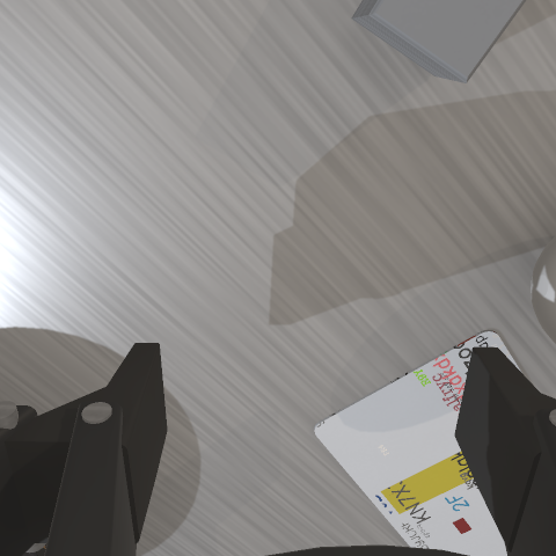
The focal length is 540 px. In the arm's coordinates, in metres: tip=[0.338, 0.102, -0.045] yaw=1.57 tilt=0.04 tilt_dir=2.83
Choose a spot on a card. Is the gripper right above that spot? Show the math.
Card: at (418, 454)
Going straight down, the gripper lands at: (303, 329)
Gap right in the picture ≈ 0.033 m
Gap up in the picture ≈ -0.039 m
Picture right, in the arm's axes = (cos(yaw), sin(yaw)) = (cos(1.57), sin(1.57)) = (0.001, 1.000)
Picture up, in the arm's axes = (-sin(yaw), cos(yaw)) = (-1.000, 0.001)
Move = gap right × picture right + gap up × picture up = 0.033 × (0.001, 1.000) + (-0.039) × (-1.000, 0.001) = (0.039, 0.033) m
New position = tip + move = (0.338, 0.102) + (0.039, 0.033) = (0.377, 0.135) m
Distance to move = √(0.039² + 0.033²) = 0.051 m
Lined up (within 0.02 m)? 0.051 ≥ 0.02, so no
